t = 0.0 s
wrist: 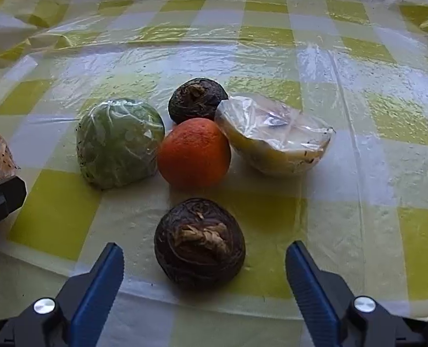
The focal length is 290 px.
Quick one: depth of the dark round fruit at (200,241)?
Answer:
about 115 millimetres
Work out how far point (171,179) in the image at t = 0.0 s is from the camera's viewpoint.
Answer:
about 145 millimetres
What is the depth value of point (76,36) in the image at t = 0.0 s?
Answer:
about 316 millimetres
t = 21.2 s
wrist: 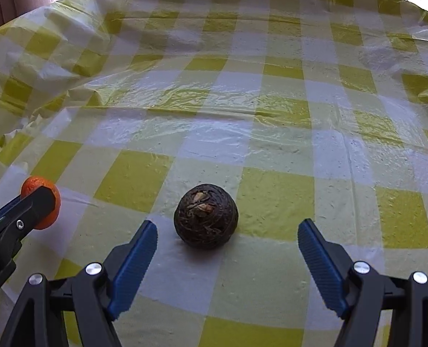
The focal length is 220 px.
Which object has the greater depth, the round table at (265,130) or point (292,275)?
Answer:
the round table at (265,130)
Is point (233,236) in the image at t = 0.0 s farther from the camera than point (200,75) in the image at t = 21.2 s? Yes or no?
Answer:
no
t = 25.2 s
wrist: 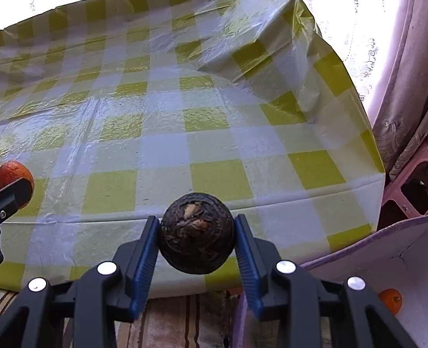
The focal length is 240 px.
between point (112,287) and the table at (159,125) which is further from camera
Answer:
the table at (159,125)
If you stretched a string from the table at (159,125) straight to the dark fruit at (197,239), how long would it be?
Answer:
about 231 millimetres
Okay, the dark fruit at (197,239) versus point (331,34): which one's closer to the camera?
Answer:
the dark fruit at (197,239)
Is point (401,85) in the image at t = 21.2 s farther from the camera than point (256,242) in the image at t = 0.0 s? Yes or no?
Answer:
yes
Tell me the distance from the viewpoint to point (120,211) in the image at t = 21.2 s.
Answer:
about 157 millimetres
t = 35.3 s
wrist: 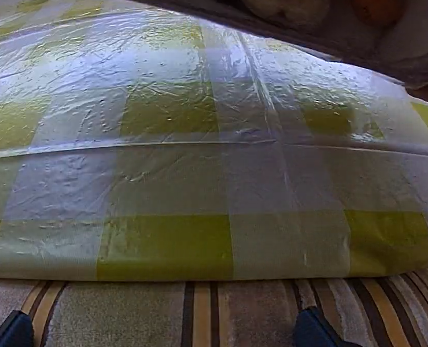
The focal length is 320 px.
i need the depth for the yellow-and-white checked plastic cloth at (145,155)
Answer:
about 164 millimetres
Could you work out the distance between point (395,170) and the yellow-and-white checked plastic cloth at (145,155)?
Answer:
about 145 millimetres
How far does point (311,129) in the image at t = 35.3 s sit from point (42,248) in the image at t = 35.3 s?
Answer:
about 161 millimetres
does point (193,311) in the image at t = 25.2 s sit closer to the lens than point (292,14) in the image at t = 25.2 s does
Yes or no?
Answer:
yes
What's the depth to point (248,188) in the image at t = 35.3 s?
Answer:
about 152 millimetres
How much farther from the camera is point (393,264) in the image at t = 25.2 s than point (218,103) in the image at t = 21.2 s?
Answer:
45 millimetres
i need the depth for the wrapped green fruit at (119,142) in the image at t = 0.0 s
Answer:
about 150 millimetres
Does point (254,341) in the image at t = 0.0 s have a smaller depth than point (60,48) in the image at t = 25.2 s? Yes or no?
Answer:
yes
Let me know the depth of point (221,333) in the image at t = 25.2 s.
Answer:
about 186 millimetres
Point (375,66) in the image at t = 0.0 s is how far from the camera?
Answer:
about 238 millimetres
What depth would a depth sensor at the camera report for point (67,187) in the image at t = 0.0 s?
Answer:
about 165 millimetres
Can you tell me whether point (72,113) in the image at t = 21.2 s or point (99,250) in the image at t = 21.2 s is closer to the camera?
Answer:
point (99,250) in the image at t = 21.2 s
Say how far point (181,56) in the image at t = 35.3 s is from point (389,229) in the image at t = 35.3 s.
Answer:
about 193 millimetres
